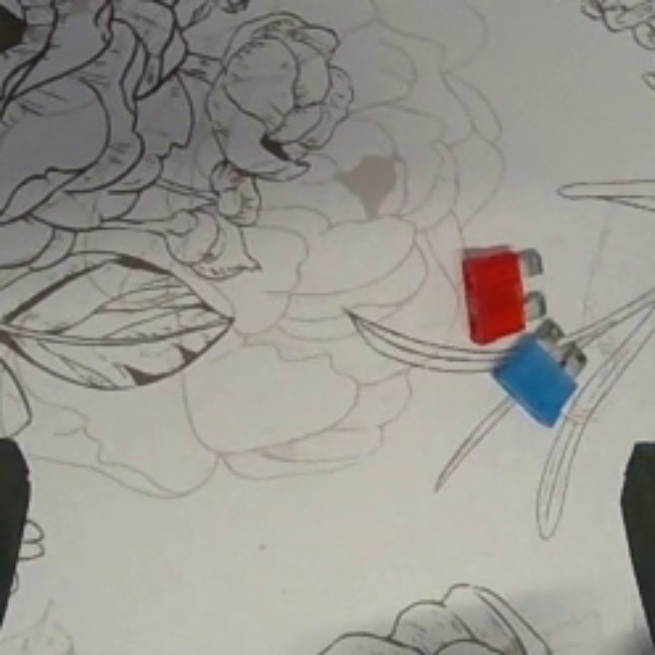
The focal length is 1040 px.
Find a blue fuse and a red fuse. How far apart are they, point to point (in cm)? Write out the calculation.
Blue fuse: at (534, 373), depth ≈ 23.6 cm
Red fuse: at (495, 273), depth ≈ 22.8 cm
Gap in the image plane ≈ 2.5 cm
Depth gap = 23.6 − 22.8 = 0.8 cm
Distance = √(gap in the image plane² + depth gap²) = √(2.5² + 0.8²) = 2.6 cm
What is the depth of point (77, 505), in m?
0.210
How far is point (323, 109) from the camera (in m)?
0.209
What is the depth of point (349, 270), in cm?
21.9
